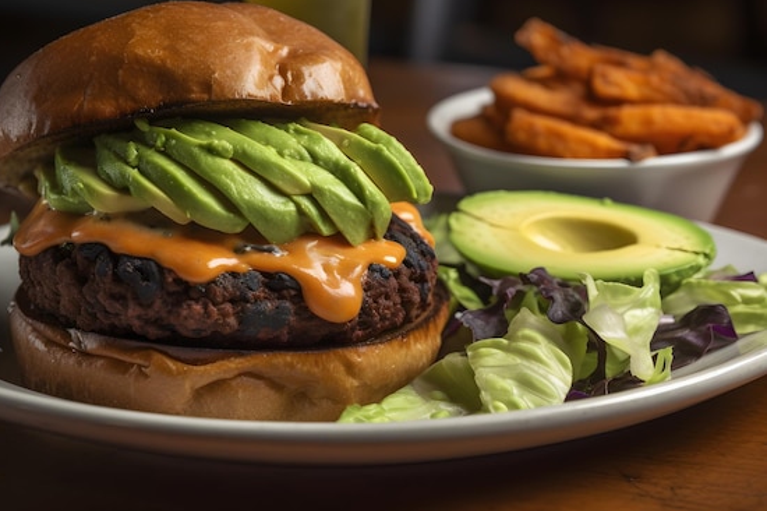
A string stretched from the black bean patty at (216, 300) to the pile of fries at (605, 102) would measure 265 mm.
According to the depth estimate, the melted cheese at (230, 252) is 492 mm from the camera.
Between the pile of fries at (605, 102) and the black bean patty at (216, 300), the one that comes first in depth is the black bean patty.
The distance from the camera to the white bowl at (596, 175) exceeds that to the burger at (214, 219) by 187 mm.
